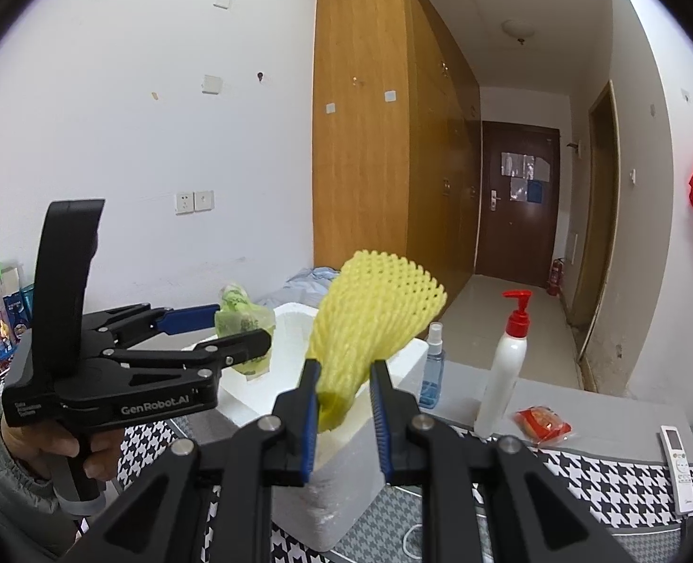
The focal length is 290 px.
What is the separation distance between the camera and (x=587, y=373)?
4.363 feet

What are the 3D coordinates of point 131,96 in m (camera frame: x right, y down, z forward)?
(-0.775, -0.687, 0.669)

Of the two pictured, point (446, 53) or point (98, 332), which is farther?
point (446, 53)

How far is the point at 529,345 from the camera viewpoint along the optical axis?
6.173ft

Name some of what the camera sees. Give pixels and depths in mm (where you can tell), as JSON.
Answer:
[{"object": "foam box", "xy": [339, 481], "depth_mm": 152}, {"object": "white remote", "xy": [680, 467]}, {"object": "green pack", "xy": [242, 323], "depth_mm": 179}, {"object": "yellow foam fruit net", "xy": [372, 311]}, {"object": "small blue spray bottle", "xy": [432, 368], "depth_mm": 374}, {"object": "white pump bottle", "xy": [505, 373], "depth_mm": 284}]

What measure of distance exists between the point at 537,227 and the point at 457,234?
150.6cm

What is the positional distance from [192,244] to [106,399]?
1.140m

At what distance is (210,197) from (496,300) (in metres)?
2.741

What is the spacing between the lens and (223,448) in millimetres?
69

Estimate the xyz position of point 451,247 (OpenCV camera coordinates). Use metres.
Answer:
(0.860, -0.286, 2.268)

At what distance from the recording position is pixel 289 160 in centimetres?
142.3

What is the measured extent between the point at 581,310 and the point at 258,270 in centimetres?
267.8

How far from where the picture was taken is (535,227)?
3011mm

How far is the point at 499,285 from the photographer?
318.8cm

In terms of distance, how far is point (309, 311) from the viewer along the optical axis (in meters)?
0.329

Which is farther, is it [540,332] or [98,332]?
[540,332]

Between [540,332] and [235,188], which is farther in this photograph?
[540,332]

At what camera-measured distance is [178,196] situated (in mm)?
968
